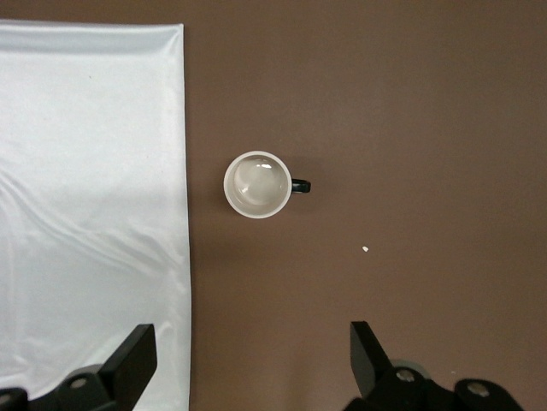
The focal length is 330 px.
How much reach is still needed along the approach axis to get level with the mug?
around 39.0 centimeters
vertical offset, wrist-cam image, gripper line to the mug
up by 5.2 centimeters
